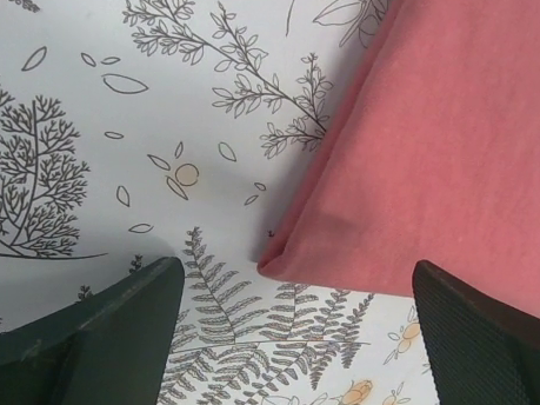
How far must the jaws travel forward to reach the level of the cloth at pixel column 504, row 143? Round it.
Looks like 6 cm.
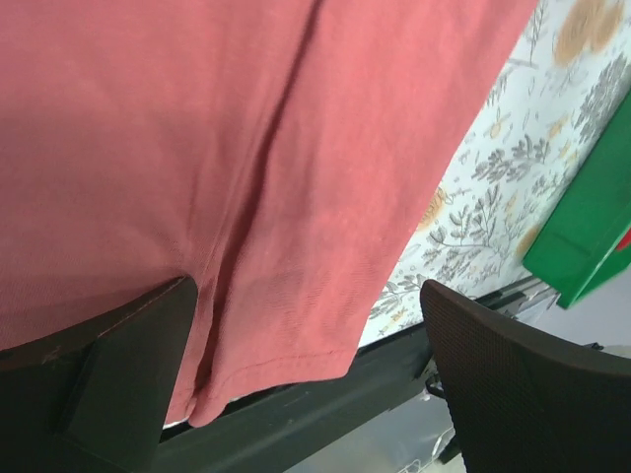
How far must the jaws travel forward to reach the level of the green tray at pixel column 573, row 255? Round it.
Looks like 15 cm.
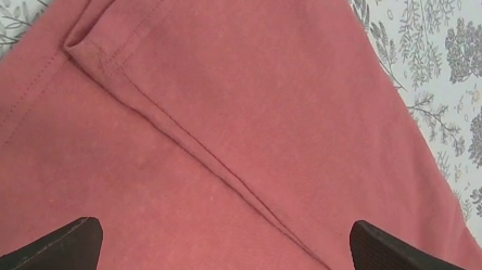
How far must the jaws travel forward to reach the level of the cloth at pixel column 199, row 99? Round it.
Looks like 9 cm.
